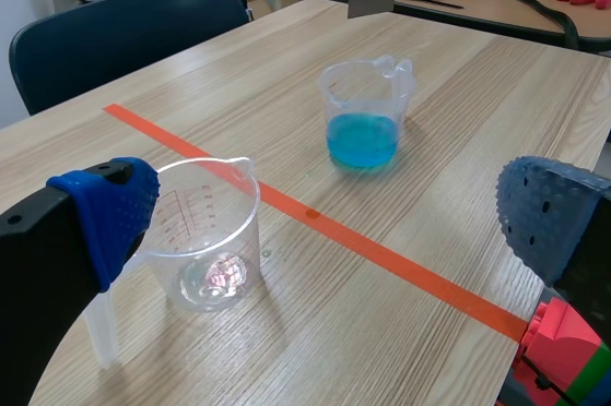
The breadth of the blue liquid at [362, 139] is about 7 cm.
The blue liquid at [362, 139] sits 42 cm from the camera.
